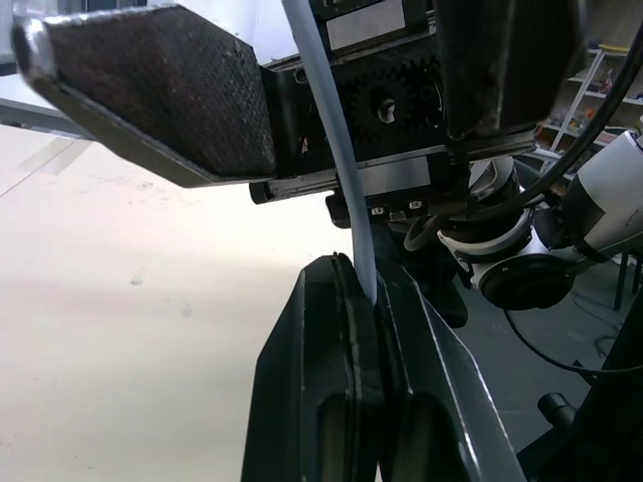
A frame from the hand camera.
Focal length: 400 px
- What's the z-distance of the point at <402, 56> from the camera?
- 102 millimeters
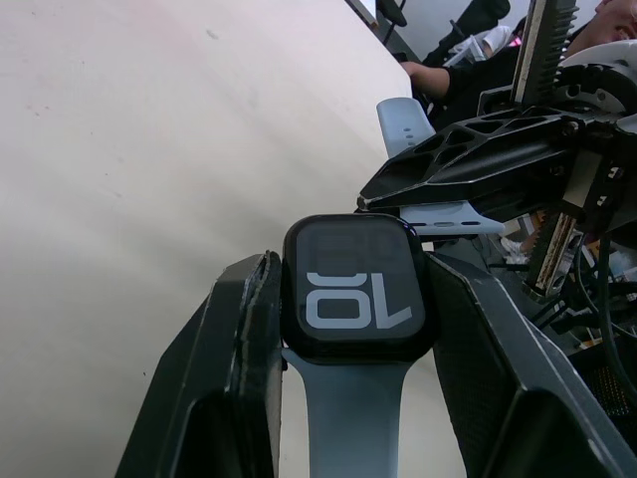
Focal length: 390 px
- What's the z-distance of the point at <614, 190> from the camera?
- 126 millimeters
